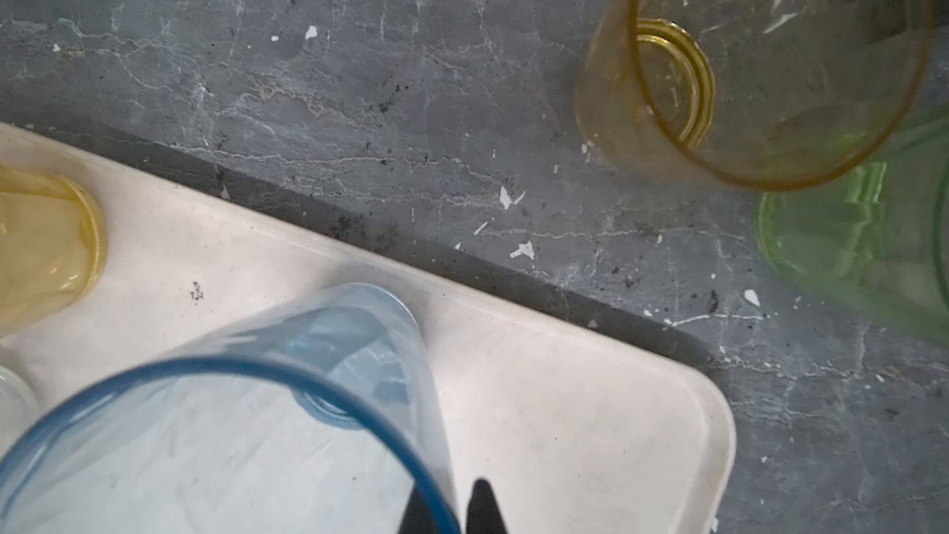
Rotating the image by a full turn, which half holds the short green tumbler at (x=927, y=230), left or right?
Right

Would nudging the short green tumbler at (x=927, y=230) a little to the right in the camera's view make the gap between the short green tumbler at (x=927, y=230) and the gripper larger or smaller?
Larger

